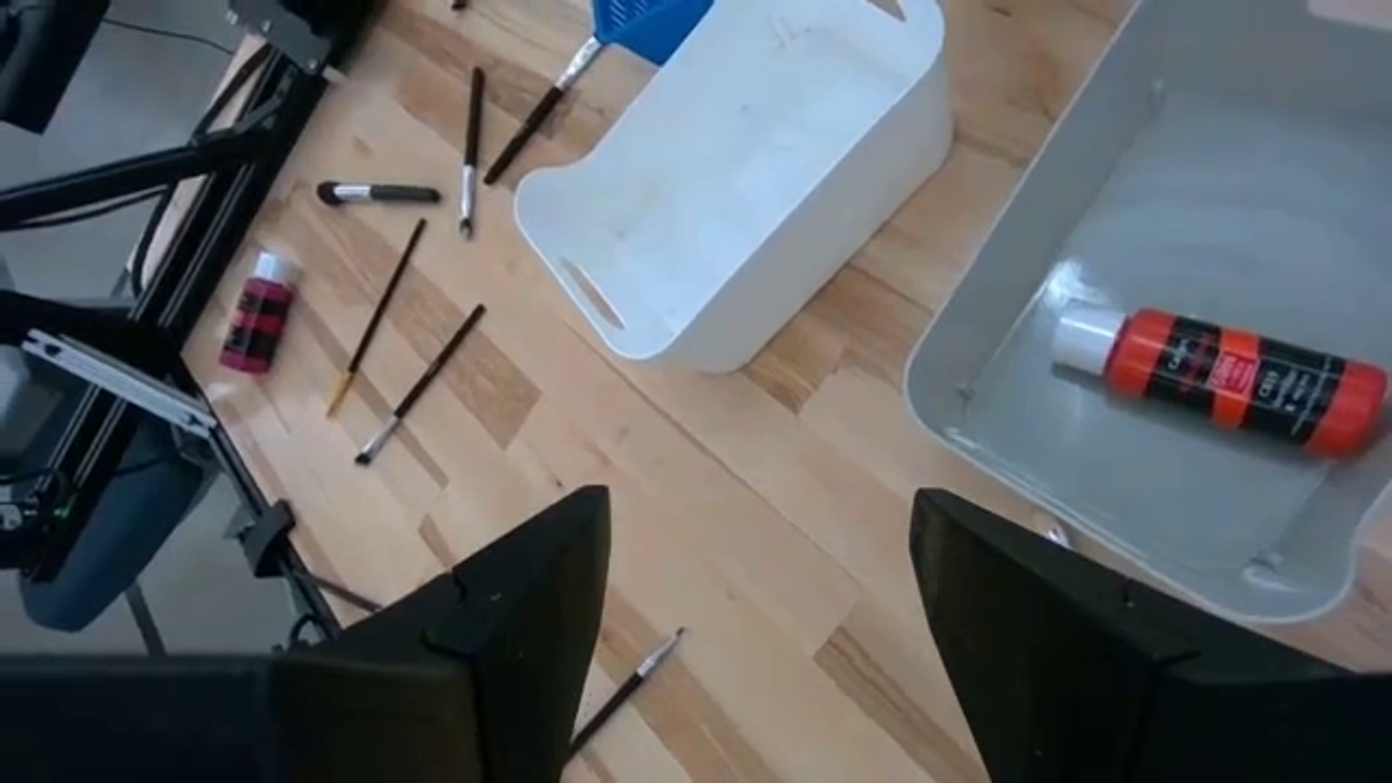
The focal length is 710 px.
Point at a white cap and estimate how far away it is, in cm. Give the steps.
Position in the image: (1090, 325)
Opposite edges: (1076, 369), (1096, 307)
Span in pixels = sqrt((1096 - 1076)^2 + (369 - 307)^2) = 65 px
True span ≈ 2.6 cm
Depth = focal length * true span / span in pixels = 710 * 2.6 / 65 = 28.4 cm
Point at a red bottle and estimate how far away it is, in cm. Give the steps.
Position in the image: (1301, 394)
Opposite edges: (1207, 414), (1229, 330)
Span in pixels = sqrt((1229 - 1207)^2 + (414 - 330)^2) = 87 px
True span ≈ 3.1 cm
Depth = focal length * true span / span in pixels = 710 * 3.1 / 87 = 25.3 cm
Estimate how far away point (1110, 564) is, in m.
0.285
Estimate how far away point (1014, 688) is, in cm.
7.8
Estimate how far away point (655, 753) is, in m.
0.367
